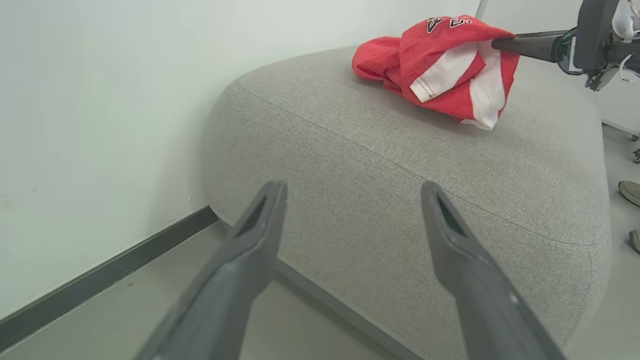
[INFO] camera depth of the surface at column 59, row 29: 35.0 cm
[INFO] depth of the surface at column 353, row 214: 39.7 cm
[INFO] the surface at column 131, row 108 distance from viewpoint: 45.1 cm
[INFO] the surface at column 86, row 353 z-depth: 46.5 cm
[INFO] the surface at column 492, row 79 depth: 36.2 cm
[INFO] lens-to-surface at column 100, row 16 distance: 37.3 cm
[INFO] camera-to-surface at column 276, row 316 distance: 55.1 cm
